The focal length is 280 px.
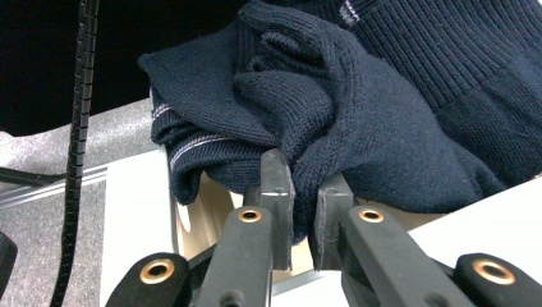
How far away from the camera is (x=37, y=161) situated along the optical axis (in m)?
1.20

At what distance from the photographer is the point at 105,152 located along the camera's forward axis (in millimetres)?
1203

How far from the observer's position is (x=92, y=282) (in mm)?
849

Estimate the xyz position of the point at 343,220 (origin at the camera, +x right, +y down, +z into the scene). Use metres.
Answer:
(0.020, 0.018, 0.076)

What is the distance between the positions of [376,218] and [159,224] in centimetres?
20.5

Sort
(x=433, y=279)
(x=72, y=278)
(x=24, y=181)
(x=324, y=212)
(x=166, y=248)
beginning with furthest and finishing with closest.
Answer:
1. (x=24, y=181)
2. (x=72, y=278)
3. (x=166, y=248)
4. (x=324, y=212)
5. (x=433, y=279)

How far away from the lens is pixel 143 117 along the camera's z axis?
53.01 inches

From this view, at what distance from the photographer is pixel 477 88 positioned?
0.16 m

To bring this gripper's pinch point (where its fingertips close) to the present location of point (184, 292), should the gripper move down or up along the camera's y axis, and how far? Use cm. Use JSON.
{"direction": "down", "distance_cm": 2.0}

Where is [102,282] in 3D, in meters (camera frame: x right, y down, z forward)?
(-0.124, 0.095, 0.204)

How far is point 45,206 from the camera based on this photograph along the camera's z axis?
1087mm

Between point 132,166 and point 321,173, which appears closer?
point 321,173

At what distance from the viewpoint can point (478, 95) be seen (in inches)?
6.15

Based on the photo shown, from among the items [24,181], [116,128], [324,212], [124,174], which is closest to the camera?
[324,212]

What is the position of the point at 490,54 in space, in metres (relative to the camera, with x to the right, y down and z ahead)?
(0.120, -0.054, 0.150)

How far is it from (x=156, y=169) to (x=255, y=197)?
0.22 metres

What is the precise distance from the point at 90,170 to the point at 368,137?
1.30 metres

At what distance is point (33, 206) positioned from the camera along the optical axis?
1091 millimetres

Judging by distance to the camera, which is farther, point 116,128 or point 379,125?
point 116,128

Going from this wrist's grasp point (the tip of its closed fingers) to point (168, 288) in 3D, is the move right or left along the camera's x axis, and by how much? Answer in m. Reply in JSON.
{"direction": "left", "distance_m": 0.029}

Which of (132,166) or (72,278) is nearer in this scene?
(132,166)

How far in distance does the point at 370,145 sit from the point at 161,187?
0.22 metres

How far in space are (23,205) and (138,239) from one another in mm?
1247

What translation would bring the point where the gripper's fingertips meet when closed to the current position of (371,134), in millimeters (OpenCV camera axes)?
(24, -14, -22)

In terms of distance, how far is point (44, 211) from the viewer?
1.07 m

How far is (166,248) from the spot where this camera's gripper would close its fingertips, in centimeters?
15.3

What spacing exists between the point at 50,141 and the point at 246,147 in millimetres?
1532
